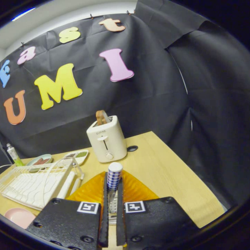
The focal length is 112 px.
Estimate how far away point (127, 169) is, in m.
0.35
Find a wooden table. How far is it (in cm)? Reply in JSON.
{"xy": [165, 173], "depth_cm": 26.7}
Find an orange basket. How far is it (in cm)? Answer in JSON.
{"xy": [136, 189], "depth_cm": 9.4}
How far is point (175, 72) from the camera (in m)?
0.62
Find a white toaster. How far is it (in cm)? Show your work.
Position in the image: (106, 139)
Opposite edges: (91, 146), (122, 134)
Apparent size = sqrt((122 - 91)^2 + (146 - 134)^2) = 33 px
Real size: about 12.8 cm
Depth = focal length * real size / apparent size = 112 * 12.8 / 33 = 43.4 cm
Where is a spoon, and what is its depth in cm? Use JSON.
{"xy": [114, 177], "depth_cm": 9.9}
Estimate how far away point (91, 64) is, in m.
0.65
